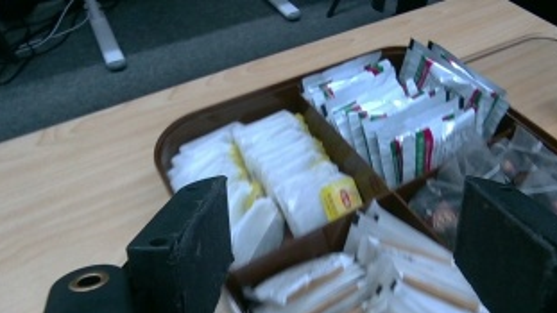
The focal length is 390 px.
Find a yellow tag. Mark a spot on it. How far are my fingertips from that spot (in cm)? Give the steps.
Where the fingertips would meet: at (352, 237), depth ≈ 11.2 cm
Yellow tag: at (339, 194), depth ≈ 28.6 cm
Ahead = object depth − fingertip depth = 28.6 − 11.2 = 17.4 cm
Right of the fingertips ≈ 0.7 cm
Down from the fingertips ≈ -2.1 cm
Distance = √(ahead² + right² + down²) = √(17.4² + 0.7² + (-2.1)²) = 17.5 cm
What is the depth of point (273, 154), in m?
0.290
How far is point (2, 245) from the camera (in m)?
0.280
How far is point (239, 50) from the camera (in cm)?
171.1
